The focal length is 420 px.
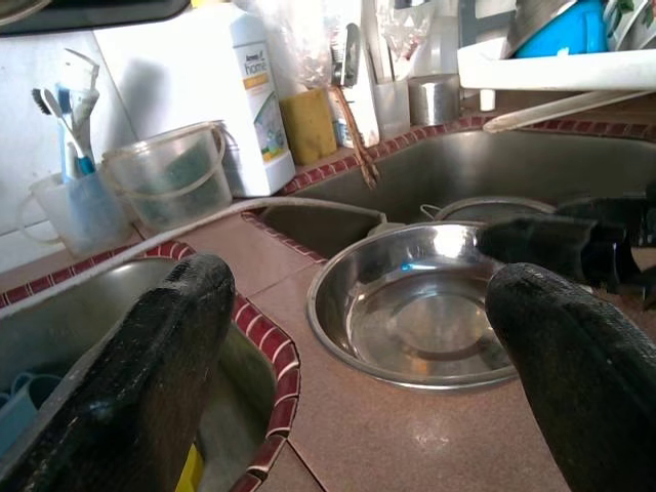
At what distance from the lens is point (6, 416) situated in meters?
0.341

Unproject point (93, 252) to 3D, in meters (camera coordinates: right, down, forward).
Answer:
(-0.250, 0.008, 0.434)

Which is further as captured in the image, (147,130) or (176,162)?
(147,130)

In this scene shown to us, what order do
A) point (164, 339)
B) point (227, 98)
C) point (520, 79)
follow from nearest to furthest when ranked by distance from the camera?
point (164, 339), point (227, 98), point (520, 79)

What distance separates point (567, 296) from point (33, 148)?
0.515m

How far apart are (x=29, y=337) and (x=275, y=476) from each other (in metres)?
0.340

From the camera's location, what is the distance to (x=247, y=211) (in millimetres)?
472

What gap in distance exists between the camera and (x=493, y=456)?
167 mm

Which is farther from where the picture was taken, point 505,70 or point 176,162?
point 505,70

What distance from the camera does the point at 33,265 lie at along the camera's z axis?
44.1 cm

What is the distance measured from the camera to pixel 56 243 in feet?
1.498

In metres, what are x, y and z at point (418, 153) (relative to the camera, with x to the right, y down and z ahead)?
(0.134, -0.140, 0.631)

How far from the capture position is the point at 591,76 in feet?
1.614

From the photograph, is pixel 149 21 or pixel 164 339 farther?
pixel 149 21

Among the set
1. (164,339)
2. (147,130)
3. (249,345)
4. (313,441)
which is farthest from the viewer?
(147,130)

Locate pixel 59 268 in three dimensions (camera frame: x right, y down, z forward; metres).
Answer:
(-0.278, 0.024, 0.423)

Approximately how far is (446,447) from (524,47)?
2.105 ft

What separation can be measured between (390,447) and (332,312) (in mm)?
89

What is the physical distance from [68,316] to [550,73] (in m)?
0.628

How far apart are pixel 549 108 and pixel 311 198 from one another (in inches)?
13.63

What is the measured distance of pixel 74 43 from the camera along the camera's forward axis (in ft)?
1.409

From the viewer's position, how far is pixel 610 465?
0.063 m

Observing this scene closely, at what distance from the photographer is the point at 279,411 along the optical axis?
0.211m
